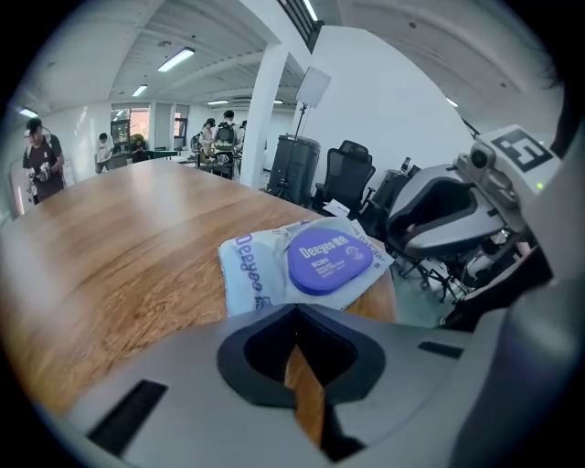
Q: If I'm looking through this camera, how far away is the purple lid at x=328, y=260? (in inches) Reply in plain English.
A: 5.2 in or so.
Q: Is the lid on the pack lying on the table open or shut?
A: The lid is shut.
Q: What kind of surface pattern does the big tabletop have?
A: It has a brown wood-grain pattern.
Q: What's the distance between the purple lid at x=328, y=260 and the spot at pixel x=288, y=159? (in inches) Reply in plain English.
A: It comes to 75.4 in.
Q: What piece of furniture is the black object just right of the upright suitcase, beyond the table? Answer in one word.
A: Chair
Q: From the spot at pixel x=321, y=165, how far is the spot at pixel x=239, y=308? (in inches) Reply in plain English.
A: They're about 100.4 in apart.
